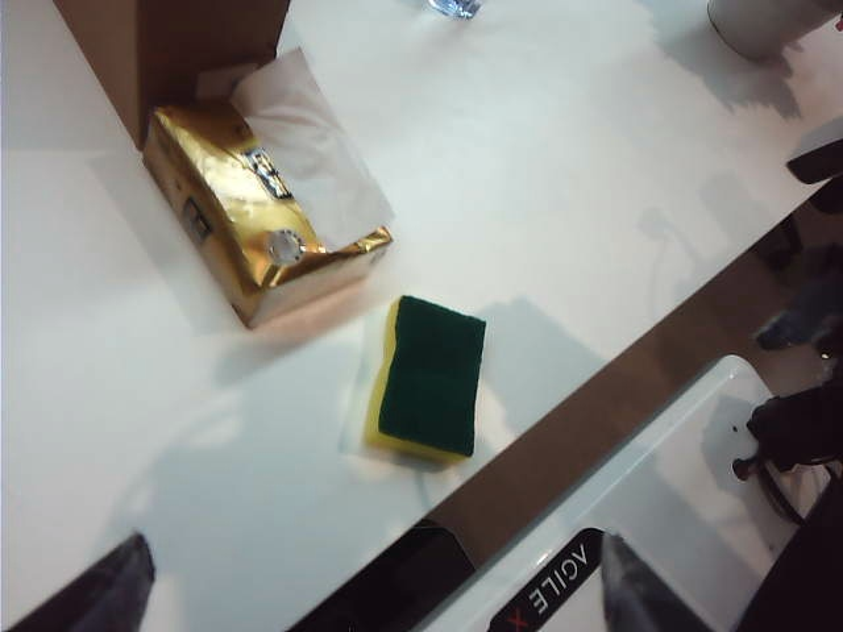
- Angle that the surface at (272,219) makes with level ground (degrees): 13
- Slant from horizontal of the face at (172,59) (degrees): 89
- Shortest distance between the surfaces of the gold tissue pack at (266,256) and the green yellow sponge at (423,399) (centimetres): 3.0
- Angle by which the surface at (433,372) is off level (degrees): 4
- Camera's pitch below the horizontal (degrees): 57
